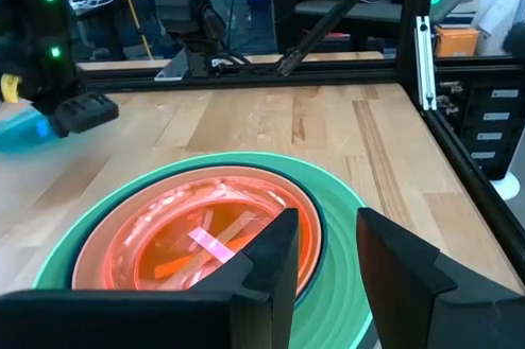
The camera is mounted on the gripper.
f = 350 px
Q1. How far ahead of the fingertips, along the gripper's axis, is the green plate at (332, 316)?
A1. approx. 8.2 centimetres

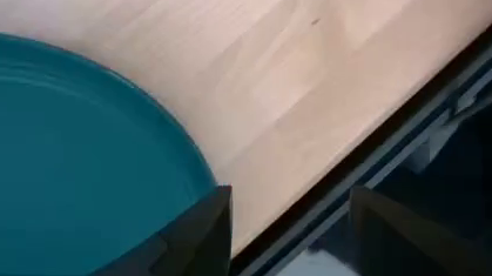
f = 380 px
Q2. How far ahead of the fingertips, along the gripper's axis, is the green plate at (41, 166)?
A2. approx. 6.5 centimetres

